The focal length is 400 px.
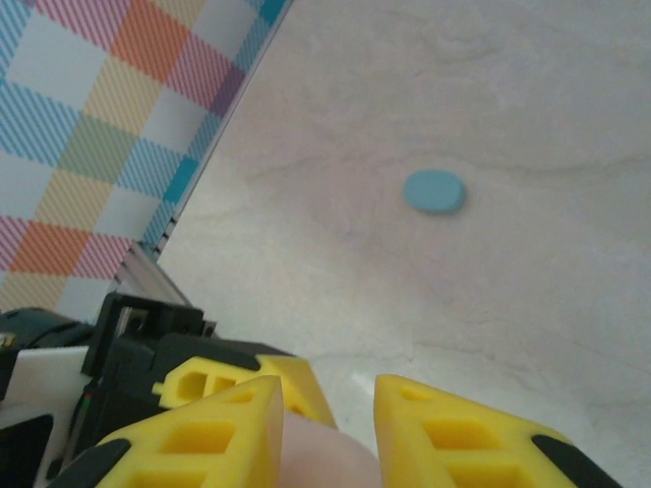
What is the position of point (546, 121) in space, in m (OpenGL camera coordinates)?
(0.212, 0.116, -0.372)

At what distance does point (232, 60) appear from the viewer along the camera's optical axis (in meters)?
0.656

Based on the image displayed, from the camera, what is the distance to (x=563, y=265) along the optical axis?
0.346 metres

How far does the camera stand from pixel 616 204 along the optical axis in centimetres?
33.2

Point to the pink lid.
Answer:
(321, 458)

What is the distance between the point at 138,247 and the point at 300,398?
0.641 m

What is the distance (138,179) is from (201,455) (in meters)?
0.668

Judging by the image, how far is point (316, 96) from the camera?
0.529 meters

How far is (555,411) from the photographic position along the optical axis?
0.331 m

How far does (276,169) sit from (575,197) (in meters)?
0.353

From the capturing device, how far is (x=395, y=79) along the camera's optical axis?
469 mm

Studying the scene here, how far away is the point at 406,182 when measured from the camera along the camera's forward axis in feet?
1.355

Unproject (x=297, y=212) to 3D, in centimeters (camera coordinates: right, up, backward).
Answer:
(-3.0, 4.2, -51.4)

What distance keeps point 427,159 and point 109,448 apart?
1.366ft

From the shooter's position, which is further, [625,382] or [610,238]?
[610,238]

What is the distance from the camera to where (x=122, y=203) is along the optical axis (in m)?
0.650

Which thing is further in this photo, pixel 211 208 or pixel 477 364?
pixel 211 208

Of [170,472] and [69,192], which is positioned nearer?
[170,472]
